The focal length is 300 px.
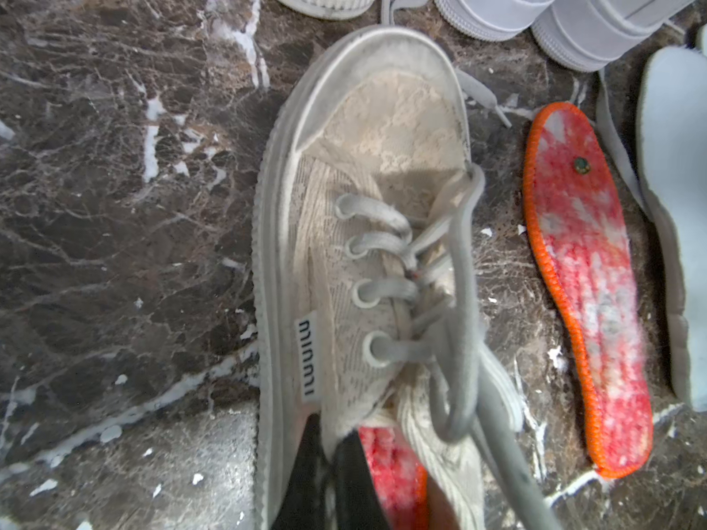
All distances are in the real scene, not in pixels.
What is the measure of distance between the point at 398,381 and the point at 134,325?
0.116 metres

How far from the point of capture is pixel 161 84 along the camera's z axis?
0.438ft

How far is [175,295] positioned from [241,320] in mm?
32

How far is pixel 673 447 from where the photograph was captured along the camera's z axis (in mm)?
246

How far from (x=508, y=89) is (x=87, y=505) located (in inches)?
12.44

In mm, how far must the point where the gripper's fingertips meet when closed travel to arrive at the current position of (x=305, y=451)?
20

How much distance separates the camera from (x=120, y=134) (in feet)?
0.412

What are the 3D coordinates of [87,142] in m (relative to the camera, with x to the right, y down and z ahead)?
(-0.120, -0.052, 0.121)

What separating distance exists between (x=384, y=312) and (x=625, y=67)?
319mm

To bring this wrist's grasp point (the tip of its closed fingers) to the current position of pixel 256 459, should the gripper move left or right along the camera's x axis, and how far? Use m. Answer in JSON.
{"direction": "left", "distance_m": 0.036}

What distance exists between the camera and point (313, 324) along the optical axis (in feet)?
0.302

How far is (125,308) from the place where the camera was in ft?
0.402

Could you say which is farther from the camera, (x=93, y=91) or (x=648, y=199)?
(x=648, y=199)

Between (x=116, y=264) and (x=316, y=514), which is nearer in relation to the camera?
(x=316, y=514)

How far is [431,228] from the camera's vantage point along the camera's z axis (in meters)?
0.108

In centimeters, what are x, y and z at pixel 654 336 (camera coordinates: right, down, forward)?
(22.3, 5.0, 24.9)

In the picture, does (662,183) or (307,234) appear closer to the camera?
(307,234)

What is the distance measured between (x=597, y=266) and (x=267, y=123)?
21.2cm

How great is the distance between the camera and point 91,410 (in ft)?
0.380

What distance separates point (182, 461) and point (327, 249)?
0.114 meters

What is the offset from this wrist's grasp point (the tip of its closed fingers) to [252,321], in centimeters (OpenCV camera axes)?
(-4.0, -2.2, 4.6)

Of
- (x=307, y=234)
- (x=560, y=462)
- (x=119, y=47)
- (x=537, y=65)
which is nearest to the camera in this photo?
(x=307, y=234)

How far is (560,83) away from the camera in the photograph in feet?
0.770

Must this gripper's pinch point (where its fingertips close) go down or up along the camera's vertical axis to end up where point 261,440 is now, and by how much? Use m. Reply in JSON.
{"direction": "down", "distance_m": 0.029}

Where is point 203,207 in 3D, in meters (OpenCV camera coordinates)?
(-0.073, -0.026, 0.137)

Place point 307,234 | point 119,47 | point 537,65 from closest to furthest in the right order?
point 307,234, point 119,47, point 537,65

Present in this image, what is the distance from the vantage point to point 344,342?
0.282ft
